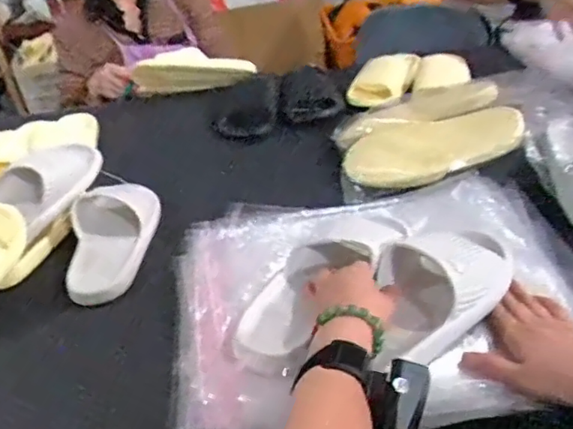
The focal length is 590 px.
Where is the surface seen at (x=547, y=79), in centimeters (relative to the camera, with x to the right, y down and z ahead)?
(41.0, -21.2, 93.2)

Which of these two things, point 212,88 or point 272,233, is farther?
point 212,88

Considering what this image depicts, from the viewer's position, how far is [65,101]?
56.62 inches

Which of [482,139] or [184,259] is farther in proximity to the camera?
[482,139]

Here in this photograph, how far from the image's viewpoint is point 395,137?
87.7 centimetres

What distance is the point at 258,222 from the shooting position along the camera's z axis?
76.8 centimetres

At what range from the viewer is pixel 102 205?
2.868 ft

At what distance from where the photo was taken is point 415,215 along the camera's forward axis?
0.760m

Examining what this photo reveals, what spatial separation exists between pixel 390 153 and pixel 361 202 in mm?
95

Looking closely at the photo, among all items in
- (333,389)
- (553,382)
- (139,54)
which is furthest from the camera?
(139,54)

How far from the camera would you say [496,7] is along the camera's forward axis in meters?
1.419

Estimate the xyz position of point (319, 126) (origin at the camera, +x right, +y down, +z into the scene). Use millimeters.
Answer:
(60, -162, 1089)

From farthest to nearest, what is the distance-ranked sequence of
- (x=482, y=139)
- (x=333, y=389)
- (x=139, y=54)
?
(x=139, y=54) > (x=482, y=139) > (x=333, y=389)

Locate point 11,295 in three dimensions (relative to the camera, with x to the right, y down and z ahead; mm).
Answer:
(-365, 107, 788)

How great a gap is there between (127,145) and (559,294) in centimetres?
107.7

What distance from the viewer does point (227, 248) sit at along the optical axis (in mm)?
727

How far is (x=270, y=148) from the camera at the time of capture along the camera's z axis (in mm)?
1168

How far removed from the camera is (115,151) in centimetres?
143.1

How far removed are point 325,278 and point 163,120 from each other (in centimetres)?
88.3

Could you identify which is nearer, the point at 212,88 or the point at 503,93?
the point at 503,93

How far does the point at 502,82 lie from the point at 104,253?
663 millimetres

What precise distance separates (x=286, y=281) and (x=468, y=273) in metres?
0.202

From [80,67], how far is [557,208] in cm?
115.8
